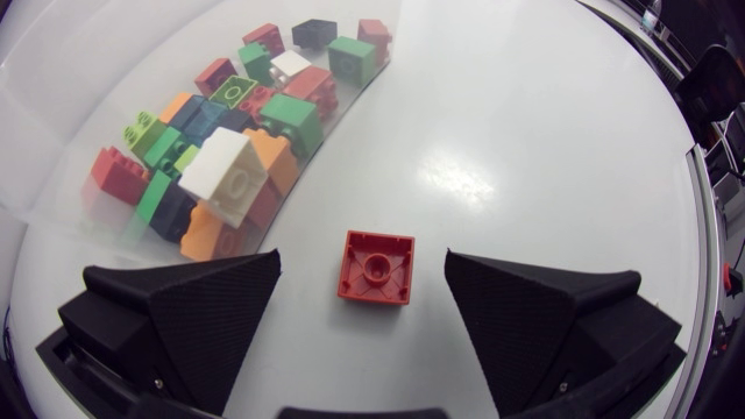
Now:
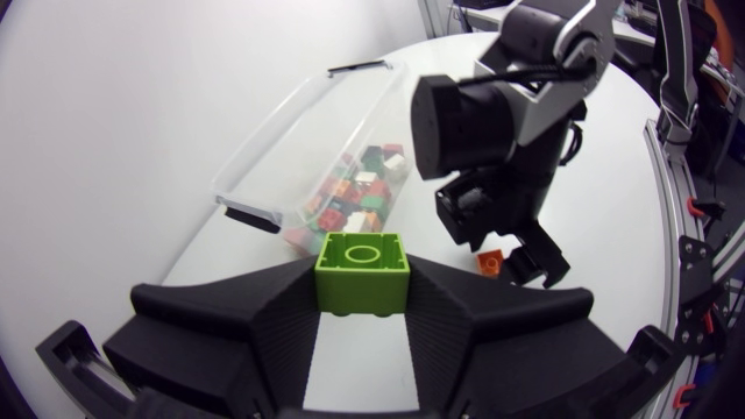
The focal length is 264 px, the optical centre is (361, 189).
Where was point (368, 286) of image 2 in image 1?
moved
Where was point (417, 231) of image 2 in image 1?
[380, 202]
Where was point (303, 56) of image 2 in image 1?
out of view
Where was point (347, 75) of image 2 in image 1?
out of view
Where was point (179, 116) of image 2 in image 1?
out of view
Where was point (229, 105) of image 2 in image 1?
out of view
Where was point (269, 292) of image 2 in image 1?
on the gripper
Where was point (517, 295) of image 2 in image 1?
on the gripper
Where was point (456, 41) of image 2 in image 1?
out of view
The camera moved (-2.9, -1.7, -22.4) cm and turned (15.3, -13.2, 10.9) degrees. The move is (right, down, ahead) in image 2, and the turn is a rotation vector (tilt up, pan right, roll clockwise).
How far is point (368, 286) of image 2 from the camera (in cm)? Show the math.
Same point in image 1: it moved, so can't triangulate
Estimated depth ~ 8.8 cm
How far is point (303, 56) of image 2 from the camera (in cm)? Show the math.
Same point in image 1: out of view, so can't triangulate
Estimated depth ~ 71.4 cm
